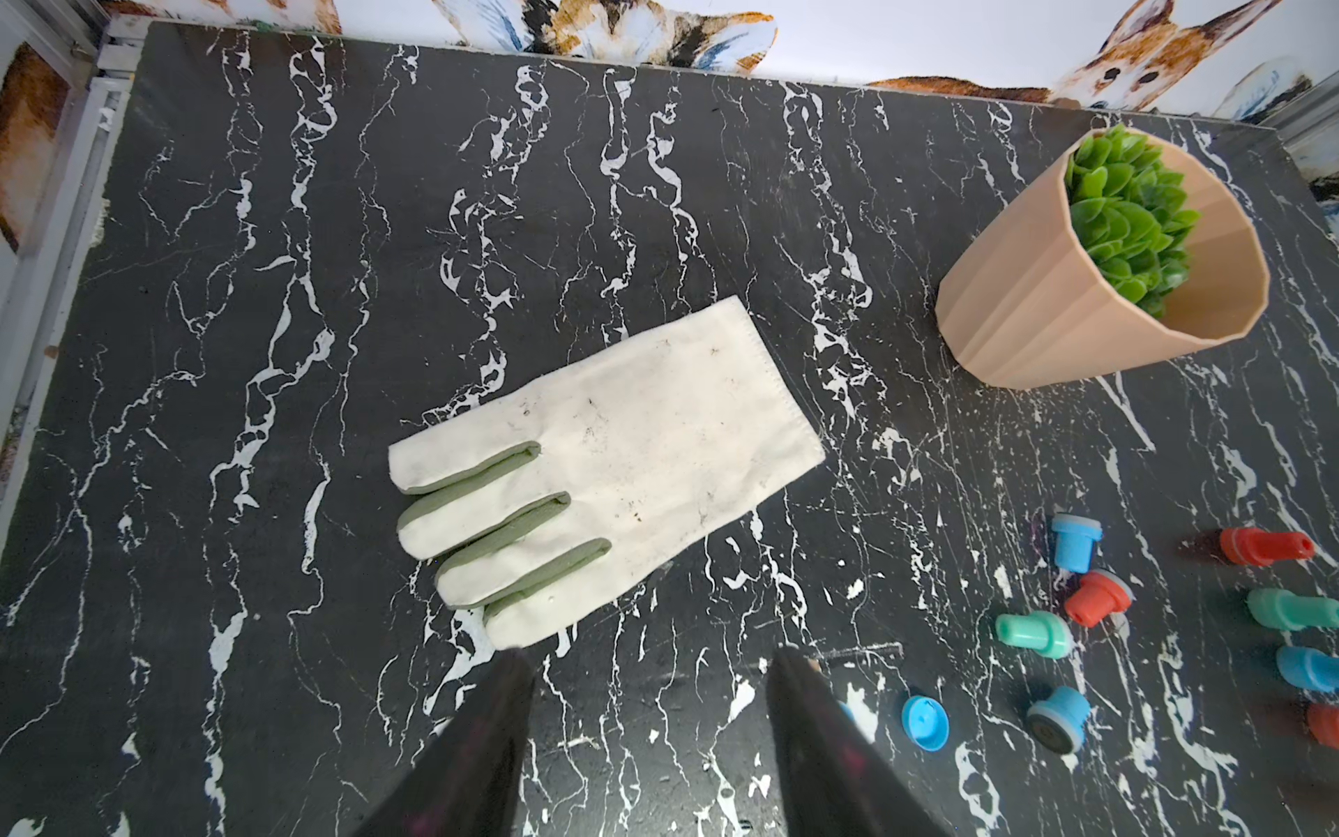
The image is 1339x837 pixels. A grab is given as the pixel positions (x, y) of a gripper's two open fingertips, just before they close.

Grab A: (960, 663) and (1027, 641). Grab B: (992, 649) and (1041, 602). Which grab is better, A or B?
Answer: B

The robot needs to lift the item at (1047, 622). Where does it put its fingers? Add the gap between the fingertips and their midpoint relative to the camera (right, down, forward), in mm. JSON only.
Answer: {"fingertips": [[1011, 593], [1027, 674]], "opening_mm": 47, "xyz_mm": [242, 139, 310]}

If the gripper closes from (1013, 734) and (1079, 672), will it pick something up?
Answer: Yes

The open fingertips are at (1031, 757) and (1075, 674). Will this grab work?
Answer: Yes

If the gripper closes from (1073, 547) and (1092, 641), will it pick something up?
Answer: No

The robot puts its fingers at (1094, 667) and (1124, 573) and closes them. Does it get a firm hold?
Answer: No

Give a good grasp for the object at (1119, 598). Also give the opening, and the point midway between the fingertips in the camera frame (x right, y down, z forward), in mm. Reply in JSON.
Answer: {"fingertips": [[1071, 650], [1098, 552]], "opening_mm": 72, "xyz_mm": [299, 124, 325]}

